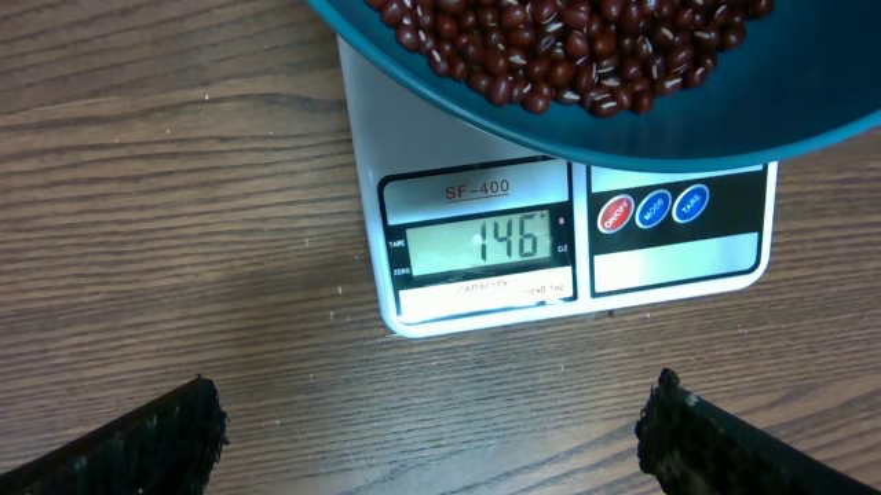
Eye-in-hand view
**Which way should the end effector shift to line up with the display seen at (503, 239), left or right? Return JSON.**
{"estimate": "right"}

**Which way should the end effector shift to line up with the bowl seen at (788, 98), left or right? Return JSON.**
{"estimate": "right"}

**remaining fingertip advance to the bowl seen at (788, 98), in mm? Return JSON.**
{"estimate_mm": 34}

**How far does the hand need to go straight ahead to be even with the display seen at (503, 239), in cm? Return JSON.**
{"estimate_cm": 7.7}

